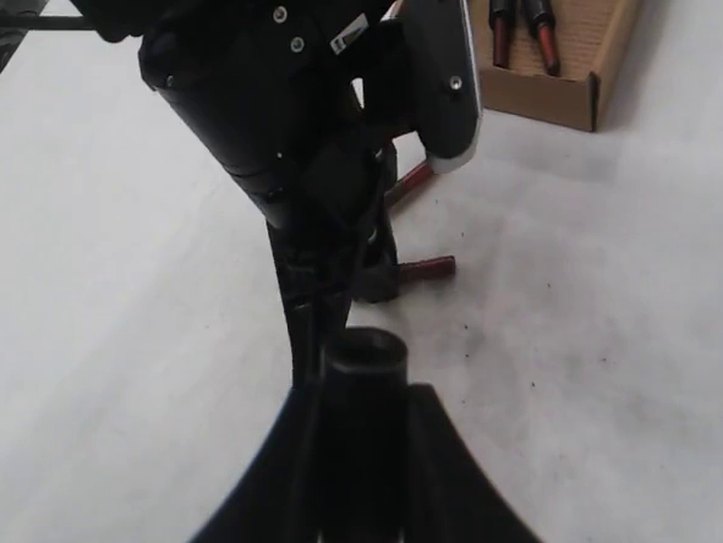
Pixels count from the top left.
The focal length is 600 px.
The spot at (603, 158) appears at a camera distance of 32.7 centimeters.
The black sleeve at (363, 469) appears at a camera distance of 10.1 centimeters.
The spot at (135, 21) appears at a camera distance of 18.4 centimeters.
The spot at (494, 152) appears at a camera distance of 35.6 centimeters.
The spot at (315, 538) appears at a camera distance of 10.4 centimeters.
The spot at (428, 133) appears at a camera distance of 22.4 centimeters.
